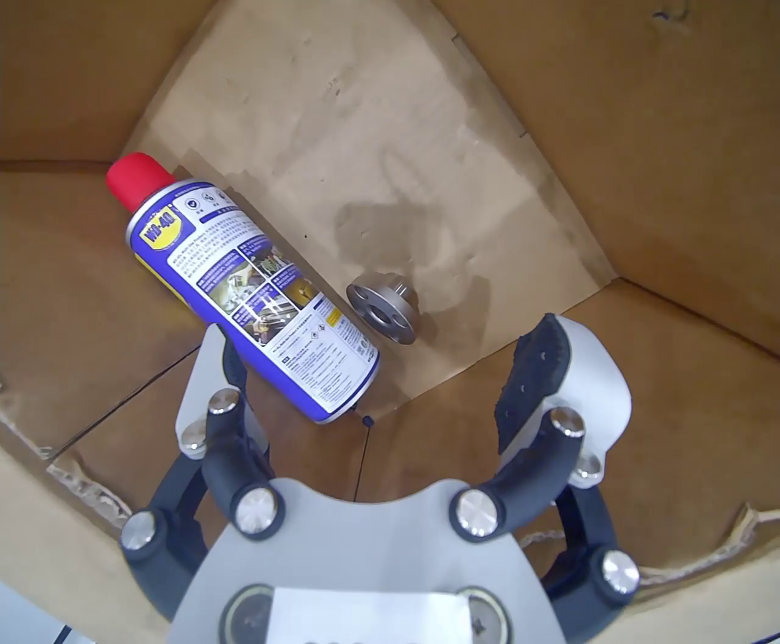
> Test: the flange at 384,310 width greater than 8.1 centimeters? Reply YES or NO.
NO
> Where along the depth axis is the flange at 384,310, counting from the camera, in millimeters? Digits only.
178
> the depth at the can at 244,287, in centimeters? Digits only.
15.6
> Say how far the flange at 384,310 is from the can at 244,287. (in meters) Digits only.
0.079
